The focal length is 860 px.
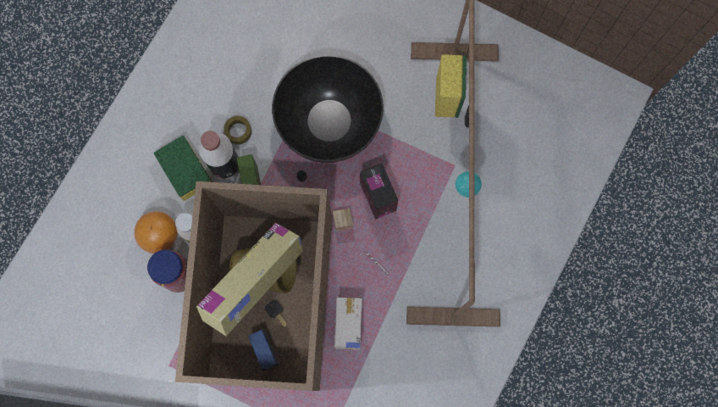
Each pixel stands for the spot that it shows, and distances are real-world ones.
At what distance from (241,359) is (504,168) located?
0.570m

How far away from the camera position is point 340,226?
1.491m

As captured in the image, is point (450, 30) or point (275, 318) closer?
point (275, 318)

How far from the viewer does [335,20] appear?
1.604m

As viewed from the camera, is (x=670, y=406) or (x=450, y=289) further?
(x=670, y=406)

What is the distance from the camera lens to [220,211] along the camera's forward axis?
1.484m

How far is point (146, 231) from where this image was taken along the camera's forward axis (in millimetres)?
1454

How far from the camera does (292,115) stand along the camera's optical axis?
154.6 centimetres

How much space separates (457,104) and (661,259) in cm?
115.6

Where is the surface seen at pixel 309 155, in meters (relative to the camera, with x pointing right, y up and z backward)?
(-0.087, 0.084, -1.510)

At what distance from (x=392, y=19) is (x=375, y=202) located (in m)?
0.378

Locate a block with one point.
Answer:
(343, 220)

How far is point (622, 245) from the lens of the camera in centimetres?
232.0

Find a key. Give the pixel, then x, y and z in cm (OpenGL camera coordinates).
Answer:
(275, 311), at (-14.4, -18.6, -148.5)

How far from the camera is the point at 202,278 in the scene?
1362 millimetres

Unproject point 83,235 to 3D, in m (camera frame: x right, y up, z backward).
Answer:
(-0.486, -0.056, -1.521)

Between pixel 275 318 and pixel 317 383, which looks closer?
pixel 317 383

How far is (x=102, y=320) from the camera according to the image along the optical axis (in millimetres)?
1490

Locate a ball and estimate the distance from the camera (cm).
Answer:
(465,184), 128.3 cm

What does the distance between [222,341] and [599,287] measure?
119.9 centimetres
